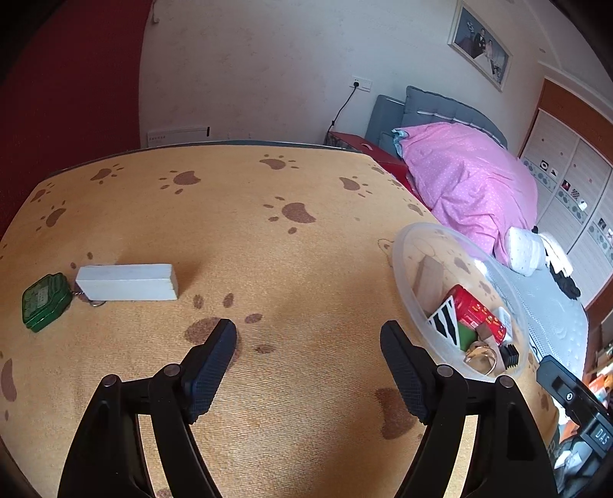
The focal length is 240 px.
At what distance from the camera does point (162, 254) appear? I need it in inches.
Approximately 7.6 inches
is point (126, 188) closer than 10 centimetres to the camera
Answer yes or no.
No
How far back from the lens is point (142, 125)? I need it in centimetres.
Approximately 98.7 centimetres
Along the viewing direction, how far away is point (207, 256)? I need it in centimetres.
Approximately 20.6 centimetres
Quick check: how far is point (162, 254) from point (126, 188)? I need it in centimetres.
Approximately 15.7 centimetres
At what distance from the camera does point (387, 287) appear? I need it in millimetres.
Approximately 232 millimetres
